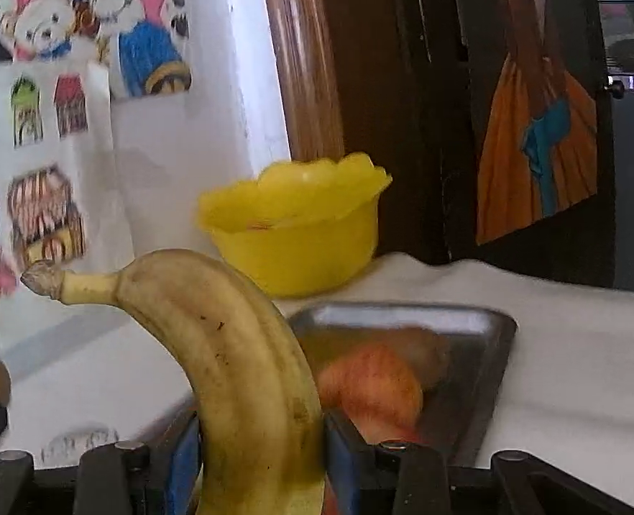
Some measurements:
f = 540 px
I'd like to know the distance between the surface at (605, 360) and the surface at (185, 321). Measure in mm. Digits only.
346
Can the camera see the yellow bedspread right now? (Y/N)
N.
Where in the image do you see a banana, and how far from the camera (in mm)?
(250, 409), 122 mm
